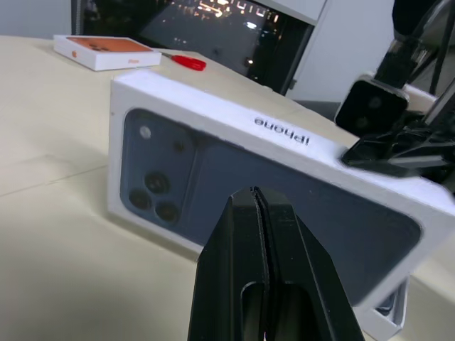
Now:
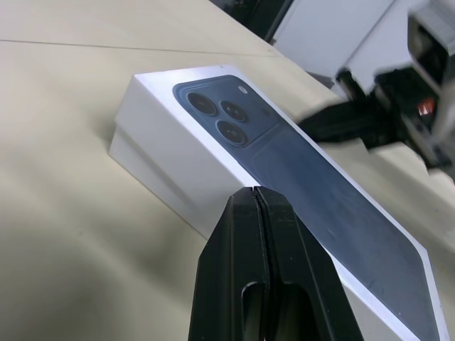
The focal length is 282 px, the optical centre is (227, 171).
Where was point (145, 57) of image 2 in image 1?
hidden
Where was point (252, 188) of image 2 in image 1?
on the gripper
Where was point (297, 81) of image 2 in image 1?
[317, 128]
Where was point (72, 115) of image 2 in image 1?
hidden
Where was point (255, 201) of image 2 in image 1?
on the gripper
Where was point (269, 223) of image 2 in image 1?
on the gripper
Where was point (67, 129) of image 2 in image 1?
hidden
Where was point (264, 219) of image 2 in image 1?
on the gripper
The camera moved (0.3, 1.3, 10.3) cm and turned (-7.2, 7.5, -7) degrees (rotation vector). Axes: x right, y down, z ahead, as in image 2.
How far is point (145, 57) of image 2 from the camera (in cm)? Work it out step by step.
Same point in image 1: hidden, so can't triangulate
Depth by eye ≈ 24.7 cm
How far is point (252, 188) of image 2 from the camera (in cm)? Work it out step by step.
Same point in image 1: it moves with the camera, so can't triangulate
Depth by eye ≈ 9.7 cm
